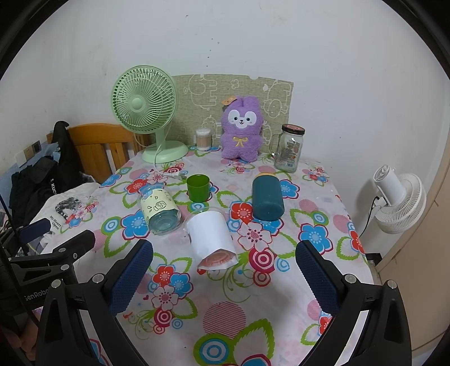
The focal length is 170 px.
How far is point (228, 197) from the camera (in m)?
0.414
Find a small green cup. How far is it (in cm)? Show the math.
Pixel: (197, 182)
Edges: (187, 188), (209, 188)
Apparent size = 209 − 187 = 22 px
Physical size ≈ 4.8 cm
Depth = focal length × physical size / apparent size = 170 × 4.8 / 22 = 37.1 cm
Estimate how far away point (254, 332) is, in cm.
17.5
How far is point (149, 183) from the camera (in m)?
0.453
